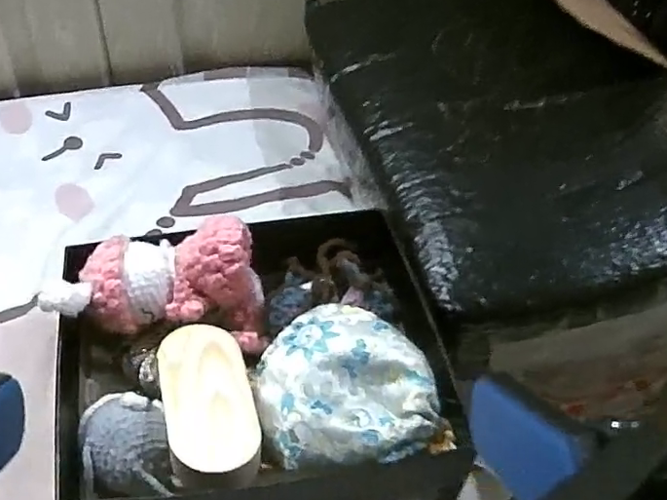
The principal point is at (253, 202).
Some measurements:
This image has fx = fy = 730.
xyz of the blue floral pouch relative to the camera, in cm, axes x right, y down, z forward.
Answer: (4.4, 9.3, 35.0)
